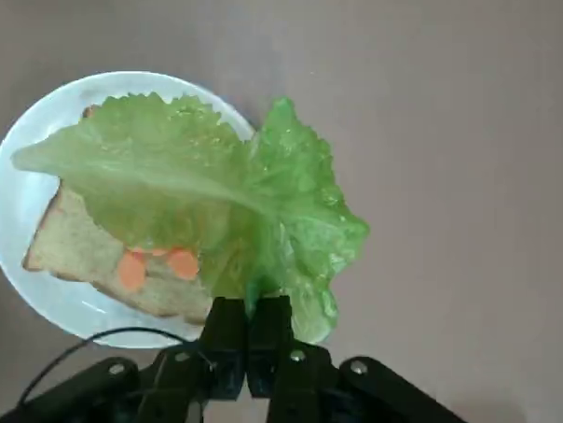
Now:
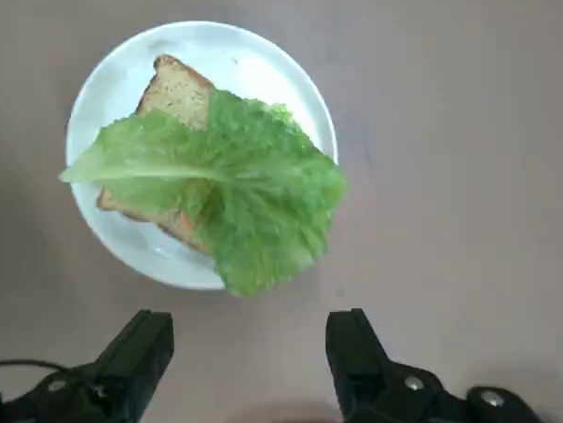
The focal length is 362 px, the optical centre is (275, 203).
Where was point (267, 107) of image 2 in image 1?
moved
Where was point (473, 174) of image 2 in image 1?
[421, 217]
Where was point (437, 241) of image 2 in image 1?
[389, 286]
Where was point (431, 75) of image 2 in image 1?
[373, 121]
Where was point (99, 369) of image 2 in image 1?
on the gripper
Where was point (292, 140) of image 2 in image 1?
moved
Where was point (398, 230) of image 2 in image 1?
[349, 276]
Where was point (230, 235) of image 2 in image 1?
moved
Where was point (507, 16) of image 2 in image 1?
[442, 66]
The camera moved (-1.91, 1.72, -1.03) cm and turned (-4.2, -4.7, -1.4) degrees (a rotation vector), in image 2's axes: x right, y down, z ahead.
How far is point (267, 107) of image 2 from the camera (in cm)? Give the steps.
Match in image 1: it moved, so can't triangulate
Depth ≈ 24.3 cm
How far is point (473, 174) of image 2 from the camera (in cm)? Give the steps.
Match in image 1: (421, 217)
Lens distortion: small
Without the rotation = (421, 217) rotated by (4.2, 4.7, 1.4) degrees = (457, 195)
Disparity in y = 195 − 174 = 21 px
Pixels from centre = 195 − 203 = -8 px
Depth = (focal length × move down − pixels from centre × move ahead) / disparity = (362 × 1.72 − (-8) × (-1.03)) / 21 = (622.64 − 8.24) / 21 = 614.4 / 21 = 29.3 cm
